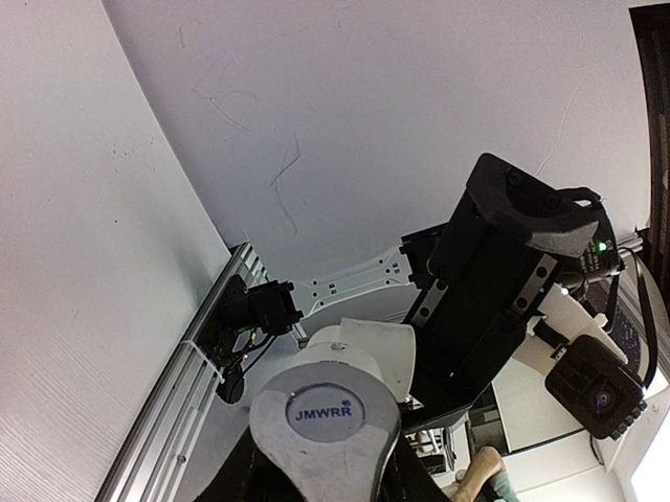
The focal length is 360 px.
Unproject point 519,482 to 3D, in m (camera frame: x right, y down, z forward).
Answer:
(2.590, 3.178, 3.544)

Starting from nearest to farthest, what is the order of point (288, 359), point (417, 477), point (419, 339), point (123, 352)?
point (417, 477)
point (419, 339)
point (123, 352)
point (288, 359)

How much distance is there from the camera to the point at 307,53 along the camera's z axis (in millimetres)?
569

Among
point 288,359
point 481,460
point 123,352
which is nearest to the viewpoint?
point 123,352

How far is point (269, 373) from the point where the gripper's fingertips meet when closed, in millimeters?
656

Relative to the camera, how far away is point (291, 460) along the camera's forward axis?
0.065m

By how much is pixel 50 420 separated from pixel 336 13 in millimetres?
713

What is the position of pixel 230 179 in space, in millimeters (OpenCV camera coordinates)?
(-192, -132, 694)

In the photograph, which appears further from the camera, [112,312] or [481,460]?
[481,460]

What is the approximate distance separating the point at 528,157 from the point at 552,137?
0.066m

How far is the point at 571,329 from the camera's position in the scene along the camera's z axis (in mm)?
163

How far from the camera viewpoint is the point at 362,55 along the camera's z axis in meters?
0.560

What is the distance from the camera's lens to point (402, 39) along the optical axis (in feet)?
1.760

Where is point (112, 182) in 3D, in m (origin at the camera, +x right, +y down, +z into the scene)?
(-0.324, -0.095, 0.470)

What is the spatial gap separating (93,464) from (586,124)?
95.3 centimetres

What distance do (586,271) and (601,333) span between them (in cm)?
6.6

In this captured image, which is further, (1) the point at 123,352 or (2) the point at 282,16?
(2) the point at 282,16

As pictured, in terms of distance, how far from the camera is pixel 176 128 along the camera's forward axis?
0.642m

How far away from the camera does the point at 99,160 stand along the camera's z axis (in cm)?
45.1

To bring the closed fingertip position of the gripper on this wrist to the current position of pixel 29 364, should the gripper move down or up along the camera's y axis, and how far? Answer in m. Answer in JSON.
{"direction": "down", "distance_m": 0.074}

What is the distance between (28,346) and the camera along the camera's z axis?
0.906 feet

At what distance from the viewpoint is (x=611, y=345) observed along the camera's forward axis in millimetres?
140

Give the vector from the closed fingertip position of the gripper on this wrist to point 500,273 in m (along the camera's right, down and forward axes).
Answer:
(0.092, -0.037, 0.079)

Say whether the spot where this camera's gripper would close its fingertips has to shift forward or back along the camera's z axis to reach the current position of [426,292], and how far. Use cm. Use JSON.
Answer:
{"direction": "forward", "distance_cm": 10.8}

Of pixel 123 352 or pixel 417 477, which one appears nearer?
pixel 417 477

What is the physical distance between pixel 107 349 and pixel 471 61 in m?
0.718

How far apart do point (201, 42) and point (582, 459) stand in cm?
556.8
